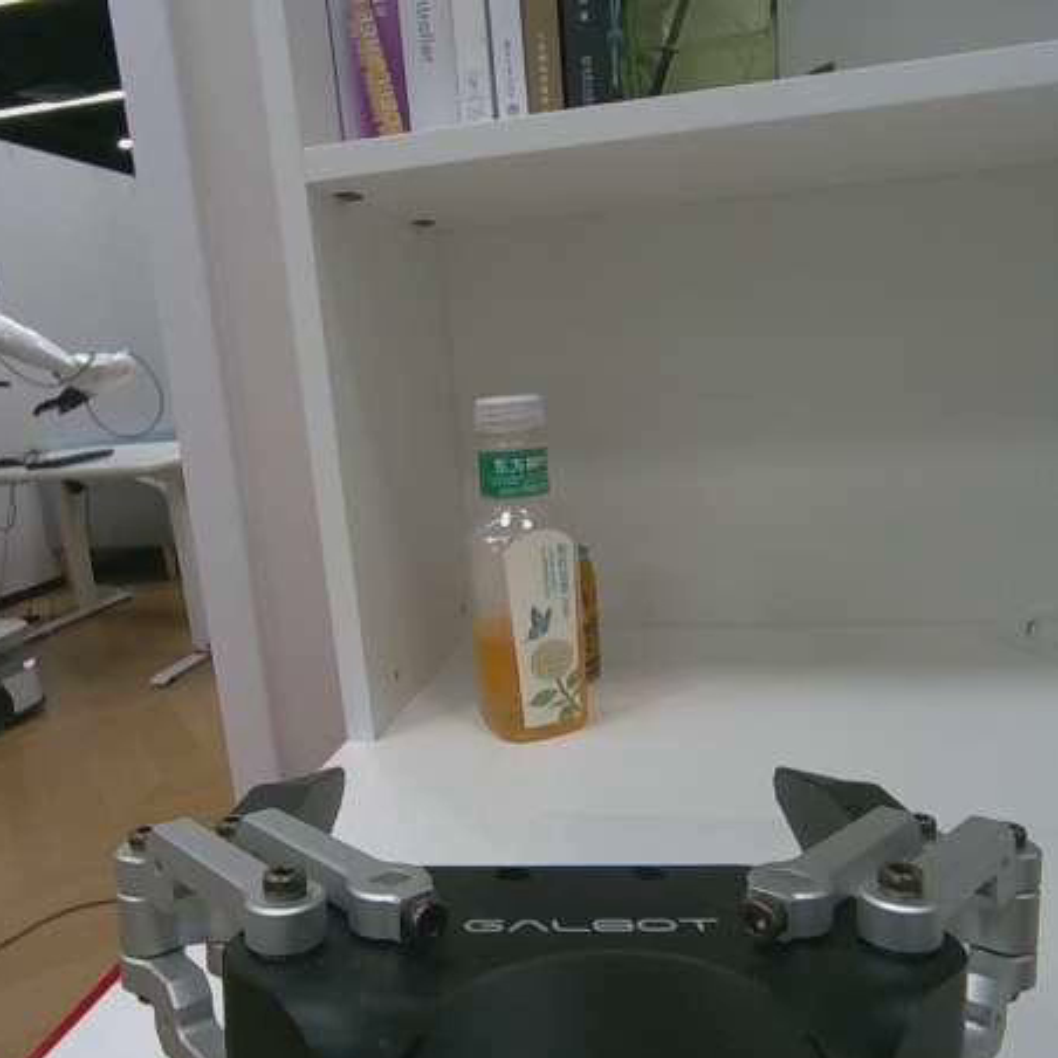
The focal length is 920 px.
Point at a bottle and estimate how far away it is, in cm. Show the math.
Position in the image: (523, 560)
Endpoints: (512, 396), (535, 739)
Apparent size = √((535 − 512)² + (739 − 396)²) = 344 px
Actual size ≈ 20.3 cm
Depth = focal length × actual size / apparent size = 920 × 20.3 / 344 = 54.3 cm
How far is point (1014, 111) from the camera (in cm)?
46.1
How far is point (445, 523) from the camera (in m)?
0.724
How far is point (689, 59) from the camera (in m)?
0.547
